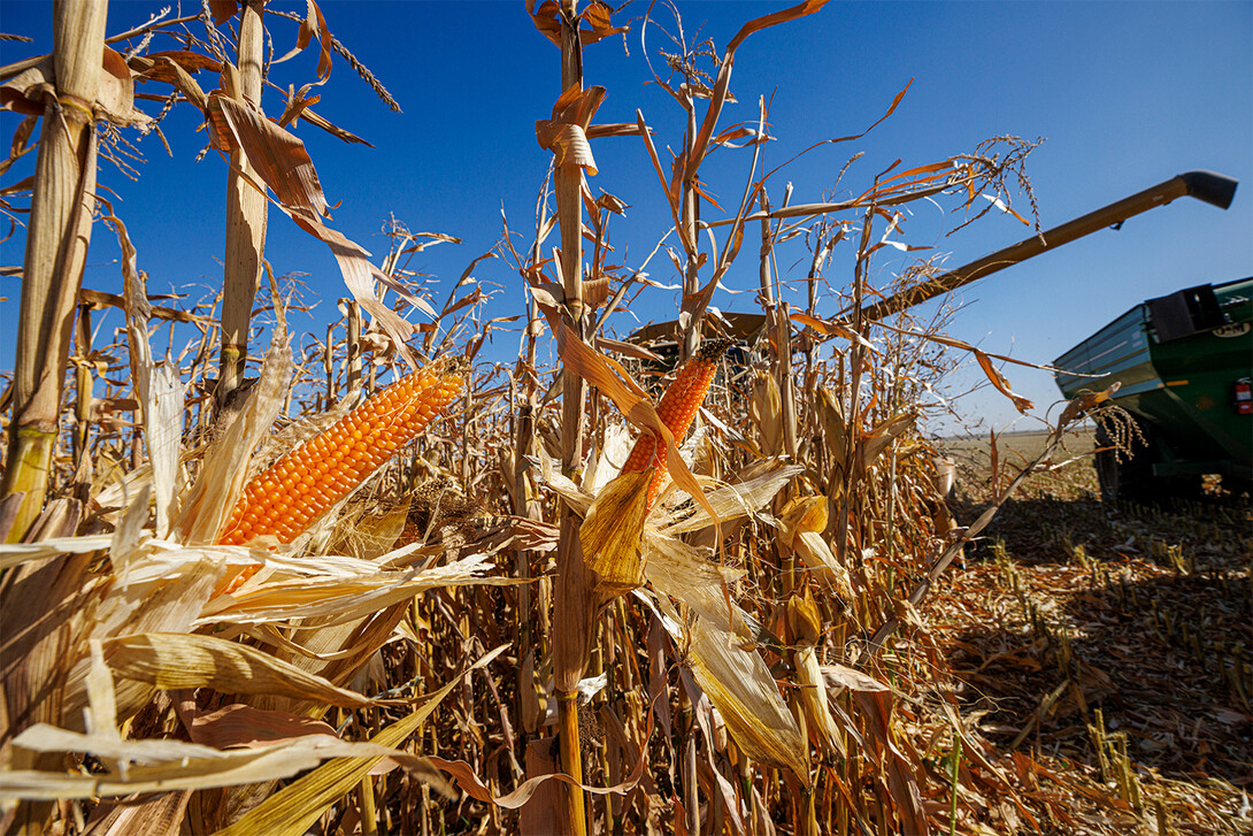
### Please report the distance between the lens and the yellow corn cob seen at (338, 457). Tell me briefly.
Looks like 37.5 centimeters.

